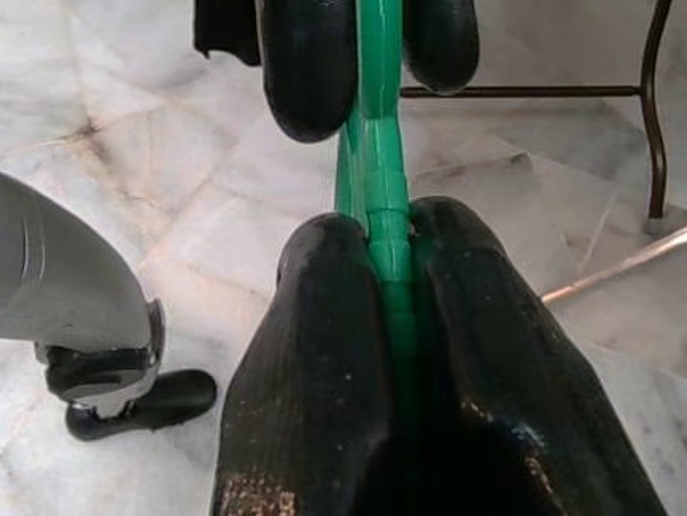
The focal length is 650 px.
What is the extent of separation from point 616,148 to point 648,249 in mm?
322

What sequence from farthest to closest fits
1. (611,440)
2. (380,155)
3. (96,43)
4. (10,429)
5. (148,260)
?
1. (96,43)
2. (148,260)
3. (10,429)
4. (380,155)
5. (611,440)

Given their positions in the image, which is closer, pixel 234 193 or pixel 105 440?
pixel 105 440

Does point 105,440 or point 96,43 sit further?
point 96,43

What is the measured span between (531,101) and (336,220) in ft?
3.668

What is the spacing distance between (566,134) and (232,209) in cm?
57.6

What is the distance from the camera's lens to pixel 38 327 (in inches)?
14.63

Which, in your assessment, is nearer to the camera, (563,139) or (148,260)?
(148,260)

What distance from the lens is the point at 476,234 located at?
0.082 m

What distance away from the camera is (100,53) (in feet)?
3.516

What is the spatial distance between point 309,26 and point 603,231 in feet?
3.265

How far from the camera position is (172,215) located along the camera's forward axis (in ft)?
3.097

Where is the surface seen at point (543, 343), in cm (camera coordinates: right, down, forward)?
(2.0, 0.8, 6.4)

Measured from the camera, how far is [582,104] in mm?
1130

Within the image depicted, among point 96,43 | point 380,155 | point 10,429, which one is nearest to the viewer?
point 380,155

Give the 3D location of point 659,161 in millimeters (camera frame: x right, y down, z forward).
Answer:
(476, -145, 972)

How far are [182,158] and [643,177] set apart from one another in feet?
2.459

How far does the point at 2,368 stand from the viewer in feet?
2.663

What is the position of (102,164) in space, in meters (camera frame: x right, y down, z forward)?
(-0.367, -0.141, 0.973)

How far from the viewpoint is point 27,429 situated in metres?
0.780

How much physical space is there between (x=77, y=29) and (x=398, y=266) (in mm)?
1180

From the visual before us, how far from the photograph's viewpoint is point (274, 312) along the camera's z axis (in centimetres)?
7.0

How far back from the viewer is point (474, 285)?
0.068 m
